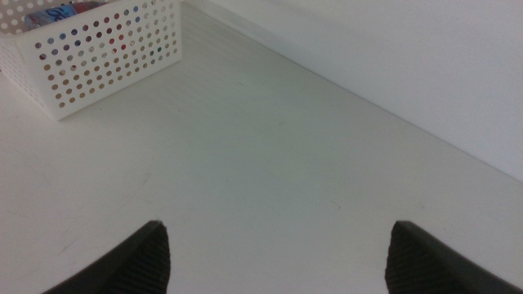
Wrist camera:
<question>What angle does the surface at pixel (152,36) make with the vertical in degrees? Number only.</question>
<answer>7</answer>
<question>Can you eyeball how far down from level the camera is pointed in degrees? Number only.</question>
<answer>47</answer>
